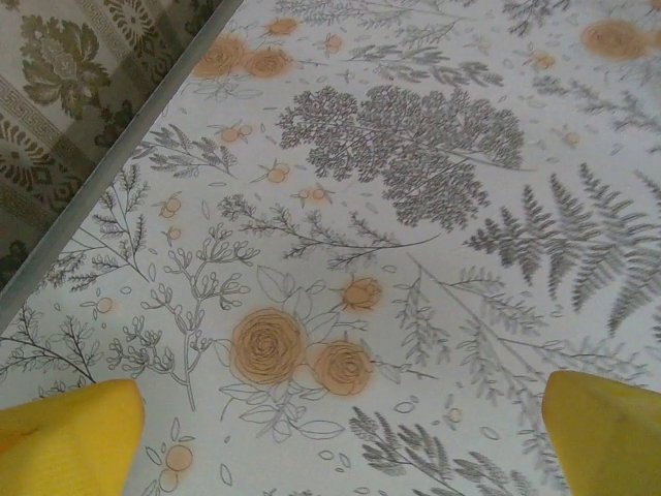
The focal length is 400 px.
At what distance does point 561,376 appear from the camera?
87 mm

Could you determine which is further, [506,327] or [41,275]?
[41,275]

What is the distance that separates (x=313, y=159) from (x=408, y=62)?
0.10 meters

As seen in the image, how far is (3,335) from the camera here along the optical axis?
226 mm

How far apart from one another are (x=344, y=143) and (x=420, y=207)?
0.07 meters

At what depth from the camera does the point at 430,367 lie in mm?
198

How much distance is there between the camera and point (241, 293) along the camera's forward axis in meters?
0.22

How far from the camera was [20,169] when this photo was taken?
0.28 metres

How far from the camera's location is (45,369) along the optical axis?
0.21 metres

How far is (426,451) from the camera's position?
18.3 cm

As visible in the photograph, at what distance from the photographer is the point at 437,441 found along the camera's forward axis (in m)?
0.18

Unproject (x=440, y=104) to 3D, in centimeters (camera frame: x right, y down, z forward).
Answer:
(7.0, -9.5, 26.5)

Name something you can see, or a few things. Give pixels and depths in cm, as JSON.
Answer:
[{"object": "metal rail", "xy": [113, 171], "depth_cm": 27.0}]

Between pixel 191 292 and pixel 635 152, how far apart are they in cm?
27.3

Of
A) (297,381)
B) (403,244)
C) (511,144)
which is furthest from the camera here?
(511,144)

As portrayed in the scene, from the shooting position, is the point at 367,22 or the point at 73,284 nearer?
the point at 73,284

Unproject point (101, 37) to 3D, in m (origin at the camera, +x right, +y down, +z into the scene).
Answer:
(-0.176, -0.160, 0.301)

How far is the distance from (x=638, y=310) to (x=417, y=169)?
0.450 ft
